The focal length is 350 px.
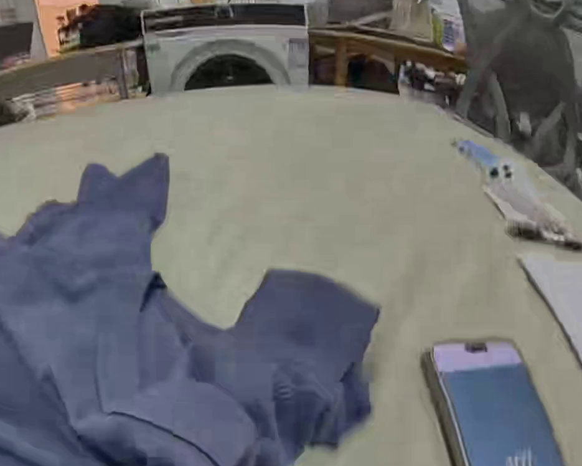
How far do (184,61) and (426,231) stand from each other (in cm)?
119.2

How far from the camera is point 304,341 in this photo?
166 mm

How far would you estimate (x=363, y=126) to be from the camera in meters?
0.636

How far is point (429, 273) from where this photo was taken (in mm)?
269

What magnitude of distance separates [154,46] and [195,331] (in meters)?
1.292

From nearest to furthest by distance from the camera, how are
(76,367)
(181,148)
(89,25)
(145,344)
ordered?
1. (76,367)
2. (145,344)
3. (181,148)
4. (89,25)

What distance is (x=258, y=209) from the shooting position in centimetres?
31.9

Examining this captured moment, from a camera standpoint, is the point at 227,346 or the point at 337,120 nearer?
the point at 227,346

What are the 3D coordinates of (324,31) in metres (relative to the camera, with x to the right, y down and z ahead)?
(0.173, -0.745, 1.224)

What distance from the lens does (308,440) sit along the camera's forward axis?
13.2 centimetres

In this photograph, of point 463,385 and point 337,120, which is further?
point 337,120

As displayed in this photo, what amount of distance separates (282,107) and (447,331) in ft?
2.017

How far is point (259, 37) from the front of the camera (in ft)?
3.956

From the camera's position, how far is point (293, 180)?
0.385 m

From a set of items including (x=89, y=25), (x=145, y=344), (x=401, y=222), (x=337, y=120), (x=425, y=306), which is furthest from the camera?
(x=89, y=25)

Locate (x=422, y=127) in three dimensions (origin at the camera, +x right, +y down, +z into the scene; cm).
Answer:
(28.4, -22.6, 72.0)

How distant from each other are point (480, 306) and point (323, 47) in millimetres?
1304

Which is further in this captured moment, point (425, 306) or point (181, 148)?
point (181, 148)

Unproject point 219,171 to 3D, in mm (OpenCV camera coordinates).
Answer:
(-77, -70, 393)

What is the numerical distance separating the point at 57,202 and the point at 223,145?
9.33 inches

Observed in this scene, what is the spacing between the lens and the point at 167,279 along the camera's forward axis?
0.744 ft

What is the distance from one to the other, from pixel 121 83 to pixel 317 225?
1.260m

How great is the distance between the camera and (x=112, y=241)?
247 millimetres
